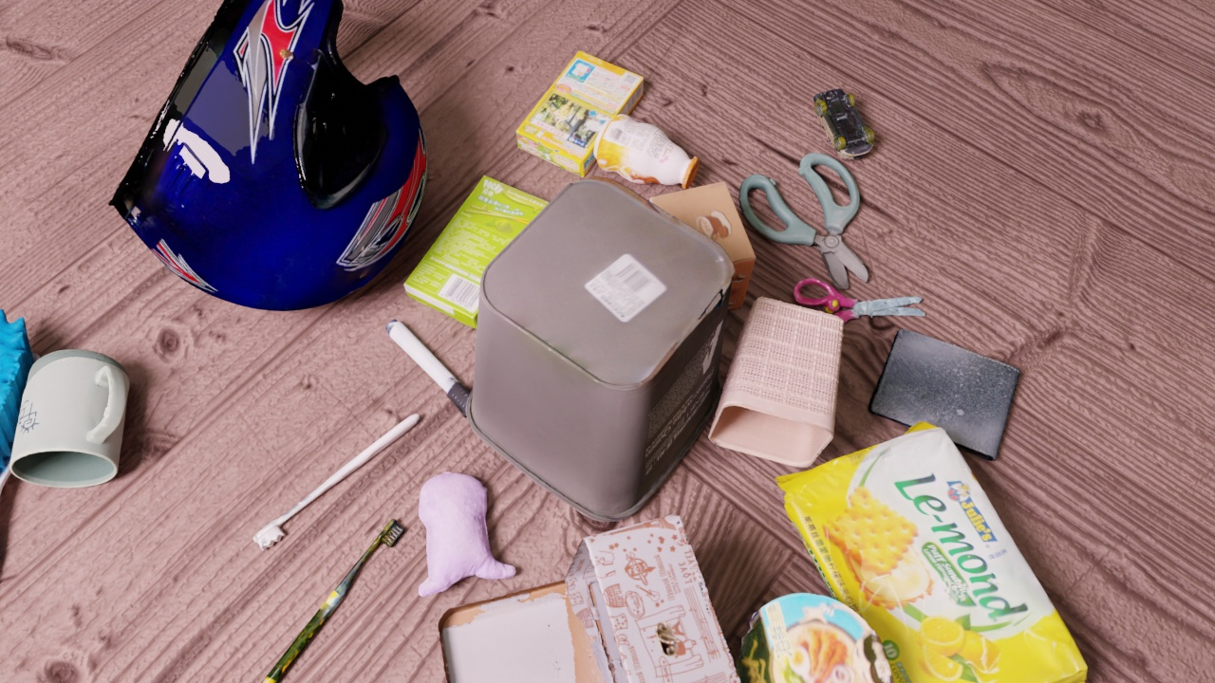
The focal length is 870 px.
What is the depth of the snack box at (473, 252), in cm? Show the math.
Edges: (510, 185), (437, 310)
Physical size parallel to the image plane ~ 14.9 cm
Size in pixels = sqrt((510 - 437)**2 + (310 - 185)**2) = 145 px
Distance from the camera = focal length * physical size / size in pixels = 870 * 14.9 / 145 = 89.4 cm
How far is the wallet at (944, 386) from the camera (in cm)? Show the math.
Edges: (883, 367), (1008, 415)
Physical size parallel to the image plane ~ 12.7 cm
Size in pixels = sqrt((1008 - 883)**2 + (415 - 367)**2) = 134 px
Distance from the camera = focal length * physical size / size in pixels = 870 * 12.7 / 134 = 82.5 cm
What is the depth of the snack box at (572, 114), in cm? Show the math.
Edges: (614, 64), (544, 160)
Physical size parallel to the image plane ~ 13.3 cm
Size in pixels = sqrt((614 - 544)**2 + (160 - 64)**2) = 119 px
Distance from the camera = focal length * physical size / size in pixels = 870 * 13.3 / 119 = 97.2 cm
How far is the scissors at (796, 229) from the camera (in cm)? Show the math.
Edges: (836, 159), (837, 287)
Physical size parallel to the image plane ~ 13.4 cm
Size in pixels = sqrt((837 - 836)**2 + (287 - 159)**2) = 128 px
Distance from the camera = focal length * physical size / size in pixels = 870 * 13.4 / 128 = 91.1 cm
